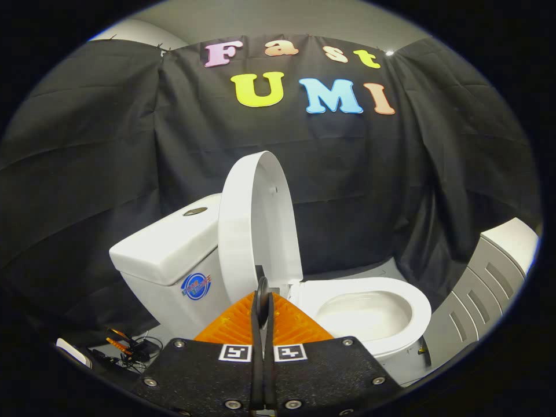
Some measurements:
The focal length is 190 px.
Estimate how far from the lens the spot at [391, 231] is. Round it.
47 inches
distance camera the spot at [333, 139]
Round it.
40 inches
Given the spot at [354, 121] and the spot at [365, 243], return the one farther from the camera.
The spot at [365, 243]
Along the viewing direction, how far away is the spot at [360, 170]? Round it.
42 inches
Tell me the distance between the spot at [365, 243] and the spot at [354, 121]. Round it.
36 inches
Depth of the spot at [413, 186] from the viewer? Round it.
42 inches
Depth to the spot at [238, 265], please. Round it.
5 inches
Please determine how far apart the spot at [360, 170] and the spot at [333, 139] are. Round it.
11 inches
